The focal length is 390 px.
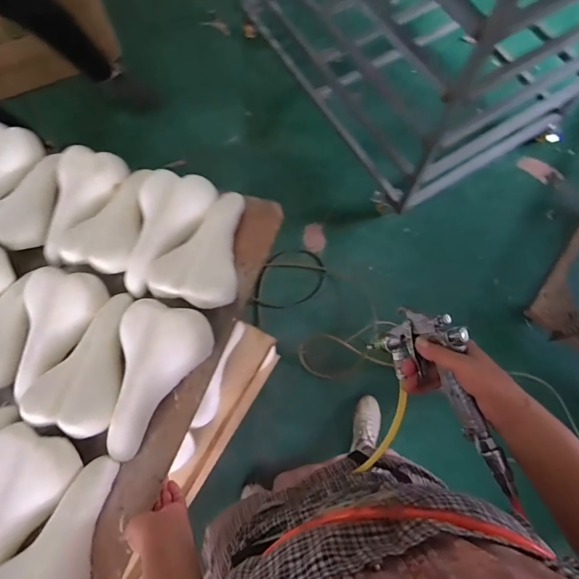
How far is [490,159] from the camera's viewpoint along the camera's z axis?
4.766 feet

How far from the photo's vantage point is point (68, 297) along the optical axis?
0.709 meters

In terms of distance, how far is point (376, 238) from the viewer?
1499 millimetres

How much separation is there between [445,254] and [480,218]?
7.06 inches

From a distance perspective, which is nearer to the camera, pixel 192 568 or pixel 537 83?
pixel 192 568

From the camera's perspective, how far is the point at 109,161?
81.5 cm

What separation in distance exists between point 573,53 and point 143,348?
1.560 metres

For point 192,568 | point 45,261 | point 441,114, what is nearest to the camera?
point 192,568

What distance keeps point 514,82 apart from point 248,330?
4.474 ft

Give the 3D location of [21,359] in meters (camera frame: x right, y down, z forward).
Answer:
(-0.483, 0.126, 0.699)

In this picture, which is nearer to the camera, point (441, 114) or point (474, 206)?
point (441, 114)

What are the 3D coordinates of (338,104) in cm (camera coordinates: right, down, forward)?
(18.3, -69.0, 144.7)

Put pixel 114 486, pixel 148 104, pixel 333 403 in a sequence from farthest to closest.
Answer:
pixel 148 104 > pixel 333 403 > pixel 114 486

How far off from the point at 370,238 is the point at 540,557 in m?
1.283

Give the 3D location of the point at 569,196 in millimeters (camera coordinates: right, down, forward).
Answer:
(1067, -357, 1483)

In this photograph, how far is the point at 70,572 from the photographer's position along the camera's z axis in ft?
1.789

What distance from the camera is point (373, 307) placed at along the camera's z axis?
50.14 inches

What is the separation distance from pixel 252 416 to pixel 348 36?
49.55 inches

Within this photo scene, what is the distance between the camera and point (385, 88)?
117.8 cm

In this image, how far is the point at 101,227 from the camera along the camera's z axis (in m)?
0.743

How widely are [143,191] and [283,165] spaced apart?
3.598ft

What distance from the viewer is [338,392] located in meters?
1.348

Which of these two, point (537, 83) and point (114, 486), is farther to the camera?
point (537, 83)
